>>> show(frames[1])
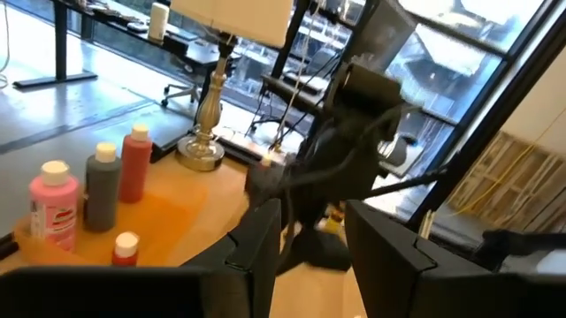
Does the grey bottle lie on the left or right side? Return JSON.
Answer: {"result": "left"}
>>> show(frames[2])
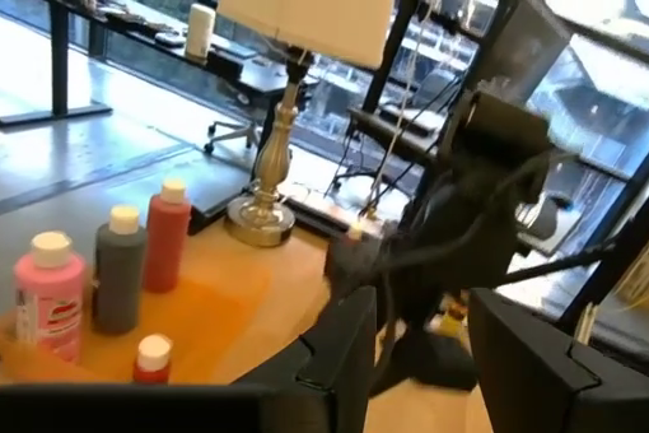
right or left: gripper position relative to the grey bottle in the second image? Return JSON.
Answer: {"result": "right"}
